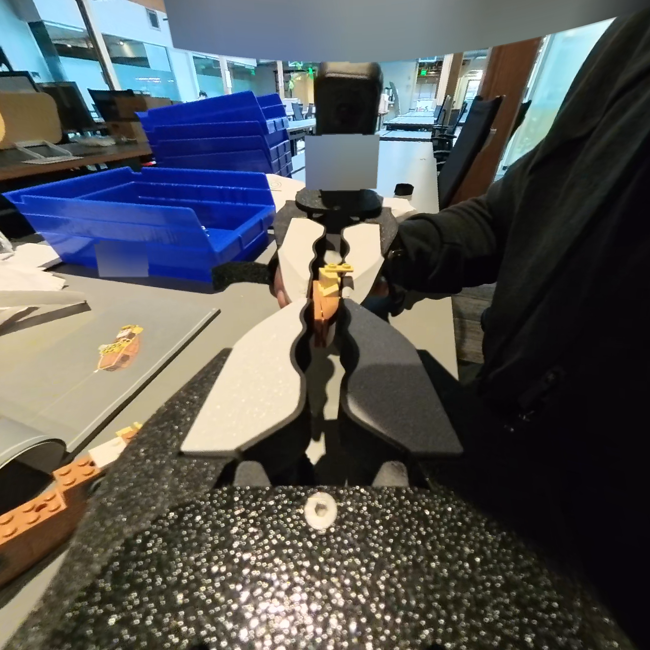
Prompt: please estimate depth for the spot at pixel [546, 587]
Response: 41 millimetres.

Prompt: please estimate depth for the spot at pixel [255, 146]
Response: 607 millimetres.

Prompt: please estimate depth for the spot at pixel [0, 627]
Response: 130 millimetres.

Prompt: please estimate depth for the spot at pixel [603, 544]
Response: 137 millimetres.

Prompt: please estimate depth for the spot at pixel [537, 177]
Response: 236 millimetres.

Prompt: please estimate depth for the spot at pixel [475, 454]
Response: 62 millimetres.

